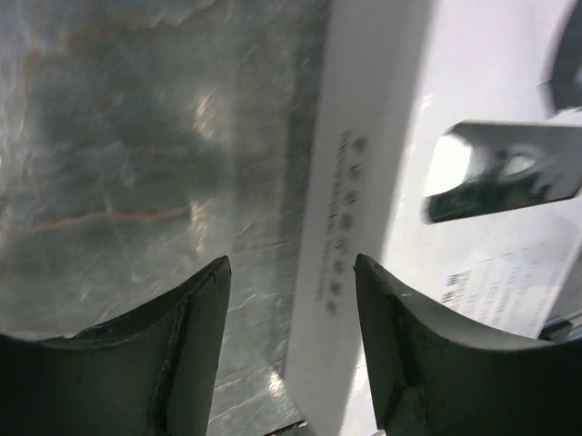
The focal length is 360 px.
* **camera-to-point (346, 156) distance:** 15.9 cm
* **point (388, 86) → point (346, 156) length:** 3.6 cm
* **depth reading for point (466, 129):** 14.4 cm
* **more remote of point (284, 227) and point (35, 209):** point (284, 227)
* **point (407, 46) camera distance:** 12.5 cm
